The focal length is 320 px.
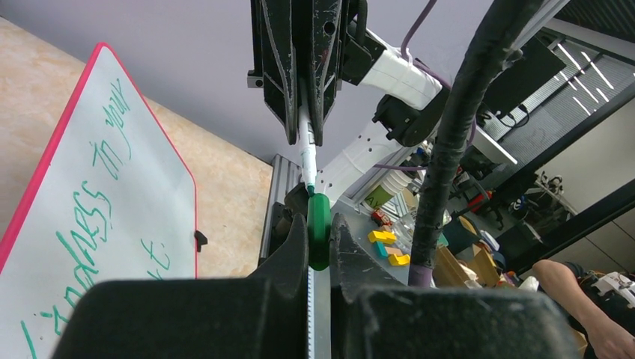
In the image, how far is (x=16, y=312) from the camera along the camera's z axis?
0.667ft

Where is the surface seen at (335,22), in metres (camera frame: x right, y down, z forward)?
(0.009, -0.108, 0.221)

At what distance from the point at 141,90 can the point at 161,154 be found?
0.434 meters

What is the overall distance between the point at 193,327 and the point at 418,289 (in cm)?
2.3

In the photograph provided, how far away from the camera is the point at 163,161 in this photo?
0.513 m

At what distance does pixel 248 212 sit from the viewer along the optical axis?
0.733m

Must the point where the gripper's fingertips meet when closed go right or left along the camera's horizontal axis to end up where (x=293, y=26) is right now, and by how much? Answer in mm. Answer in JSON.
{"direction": "left", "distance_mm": 20}

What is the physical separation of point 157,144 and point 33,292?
0.325 meters

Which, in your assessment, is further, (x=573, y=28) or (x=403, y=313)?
(x=573, y=28)

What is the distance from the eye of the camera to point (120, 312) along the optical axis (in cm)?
3.2

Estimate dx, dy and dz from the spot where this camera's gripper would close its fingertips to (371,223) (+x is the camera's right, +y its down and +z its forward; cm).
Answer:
(15.4, 12.0, 88.7)

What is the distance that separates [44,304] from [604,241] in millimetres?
5009

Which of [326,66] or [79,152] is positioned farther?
[79,152]

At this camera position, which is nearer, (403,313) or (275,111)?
(403,313)

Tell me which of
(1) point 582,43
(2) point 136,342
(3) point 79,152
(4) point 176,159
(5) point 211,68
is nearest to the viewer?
(2) point 136,342

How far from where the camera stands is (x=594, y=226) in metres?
3.702

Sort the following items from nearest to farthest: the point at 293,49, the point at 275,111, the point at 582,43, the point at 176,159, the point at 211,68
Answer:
the point at 293,49
the point at 275,111
the point at 176,159
the point at 211,68
the point at 582,43

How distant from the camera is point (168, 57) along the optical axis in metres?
0.791

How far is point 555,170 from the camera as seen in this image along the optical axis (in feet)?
13.707

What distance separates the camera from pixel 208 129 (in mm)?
911

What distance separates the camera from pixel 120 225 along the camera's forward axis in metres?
0.343

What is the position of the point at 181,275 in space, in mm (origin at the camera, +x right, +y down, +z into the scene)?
(-202, 138, 462)

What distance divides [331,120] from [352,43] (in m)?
0.573

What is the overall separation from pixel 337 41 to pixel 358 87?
631mm

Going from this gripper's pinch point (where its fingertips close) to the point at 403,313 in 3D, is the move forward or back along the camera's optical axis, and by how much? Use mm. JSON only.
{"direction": "back", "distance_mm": 118}

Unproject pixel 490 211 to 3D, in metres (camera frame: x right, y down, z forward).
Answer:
(2.259, 0.426, 4.329)

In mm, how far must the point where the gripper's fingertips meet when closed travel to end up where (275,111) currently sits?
124
